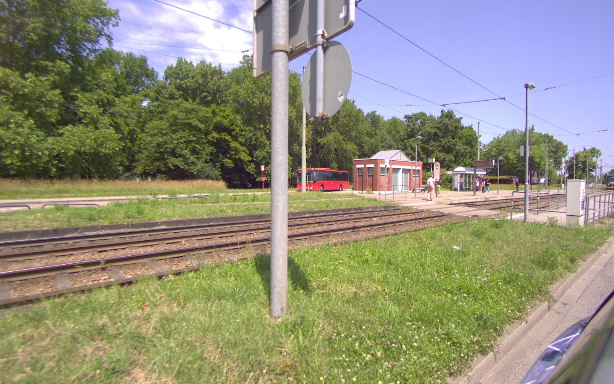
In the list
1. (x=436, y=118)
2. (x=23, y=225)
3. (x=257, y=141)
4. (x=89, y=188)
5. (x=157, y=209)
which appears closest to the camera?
(x=23, y=225)

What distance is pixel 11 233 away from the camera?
7.44 m

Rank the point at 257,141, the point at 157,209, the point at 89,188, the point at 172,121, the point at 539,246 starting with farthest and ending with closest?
the point at 257,141
the point at 172,121
the point at 89,188
the point at 157,209
the point at 539,246

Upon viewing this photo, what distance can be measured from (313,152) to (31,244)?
6359 centimetres

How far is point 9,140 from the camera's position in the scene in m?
22.8

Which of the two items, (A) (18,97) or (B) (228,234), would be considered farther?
(A) (18,97)

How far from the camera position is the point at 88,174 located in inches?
1273

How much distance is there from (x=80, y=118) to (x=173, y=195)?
14389mm

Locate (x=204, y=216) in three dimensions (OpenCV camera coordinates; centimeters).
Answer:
(-327, 90, 1050)

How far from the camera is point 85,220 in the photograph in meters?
8.81

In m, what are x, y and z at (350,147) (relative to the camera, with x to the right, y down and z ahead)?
(10.01, -8.29, 66.09)

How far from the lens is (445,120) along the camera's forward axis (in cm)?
6087

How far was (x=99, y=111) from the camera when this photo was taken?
110 feet

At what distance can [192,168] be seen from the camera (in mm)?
40681

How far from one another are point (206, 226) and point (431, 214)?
867 centimetres

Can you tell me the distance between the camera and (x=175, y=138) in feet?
136

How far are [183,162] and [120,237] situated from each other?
116 ft

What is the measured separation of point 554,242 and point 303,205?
9103 mm

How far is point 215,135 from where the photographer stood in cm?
4479

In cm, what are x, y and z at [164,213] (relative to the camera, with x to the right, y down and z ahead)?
(-442, 78, 1017)

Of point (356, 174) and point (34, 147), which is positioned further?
point (356, 174)

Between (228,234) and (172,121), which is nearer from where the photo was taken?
(228,234)

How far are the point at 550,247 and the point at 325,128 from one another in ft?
232
